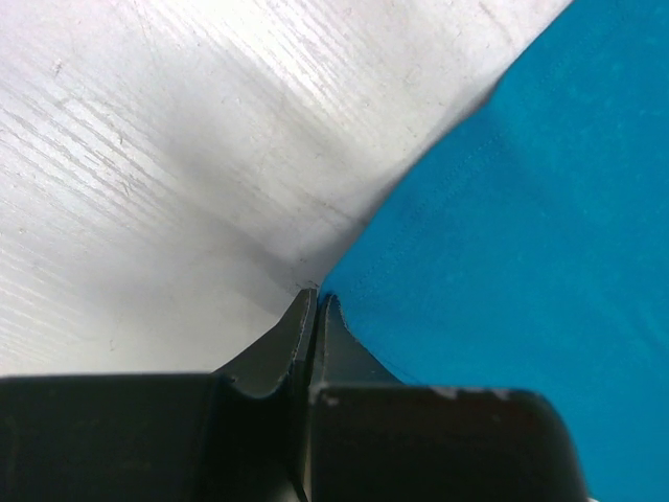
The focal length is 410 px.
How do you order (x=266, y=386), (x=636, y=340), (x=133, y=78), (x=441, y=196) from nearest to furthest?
(x=266, y=386) < (x=133, y=78) < (x=441, y=196) < (x=636, y=340)

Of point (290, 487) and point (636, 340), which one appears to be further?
point (636, 340)

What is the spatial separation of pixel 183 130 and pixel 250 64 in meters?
0.030

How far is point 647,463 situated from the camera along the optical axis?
1.003 feet

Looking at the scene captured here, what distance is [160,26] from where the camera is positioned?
121mm

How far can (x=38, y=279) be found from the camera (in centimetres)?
13.9

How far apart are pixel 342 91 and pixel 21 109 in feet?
0.324

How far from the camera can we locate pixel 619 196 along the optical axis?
0.199 meters

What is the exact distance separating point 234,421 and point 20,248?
0.133 meters

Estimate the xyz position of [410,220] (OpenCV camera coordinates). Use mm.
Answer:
(32, -15, 170)

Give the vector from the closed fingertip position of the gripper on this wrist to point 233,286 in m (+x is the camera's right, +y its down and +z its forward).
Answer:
(-0.033, -0.005, 0.010)

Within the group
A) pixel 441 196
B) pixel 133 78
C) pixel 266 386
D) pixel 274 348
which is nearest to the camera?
pixel 266 386

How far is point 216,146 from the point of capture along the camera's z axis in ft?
0.454

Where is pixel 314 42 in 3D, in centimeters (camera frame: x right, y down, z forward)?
(-0.6, -7.0, 13.4)

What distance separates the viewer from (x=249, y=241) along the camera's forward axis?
15.4 centimetres

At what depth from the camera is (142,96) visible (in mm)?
127

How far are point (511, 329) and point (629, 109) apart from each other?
0.381 feet

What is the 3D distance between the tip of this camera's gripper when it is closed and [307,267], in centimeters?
2.1

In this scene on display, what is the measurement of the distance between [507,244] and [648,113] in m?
0.084

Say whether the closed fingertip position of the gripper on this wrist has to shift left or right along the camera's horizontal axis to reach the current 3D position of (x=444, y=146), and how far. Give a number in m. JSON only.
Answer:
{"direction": "right", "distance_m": 0.049}

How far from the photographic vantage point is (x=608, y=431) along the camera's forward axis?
27.9 centimetres

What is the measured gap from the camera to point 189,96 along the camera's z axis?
5.12 inches

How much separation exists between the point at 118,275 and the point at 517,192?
0.166 meters

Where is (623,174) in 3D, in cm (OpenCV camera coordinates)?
(13.9, -3.9, 19.4)

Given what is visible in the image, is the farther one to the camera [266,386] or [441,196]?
[441,196]

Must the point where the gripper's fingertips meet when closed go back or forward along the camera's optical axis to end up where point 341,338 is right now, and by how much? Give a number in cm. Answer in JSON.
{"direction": "back", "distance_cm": 5.1}

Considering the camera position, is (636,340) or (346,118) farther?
(636,340)
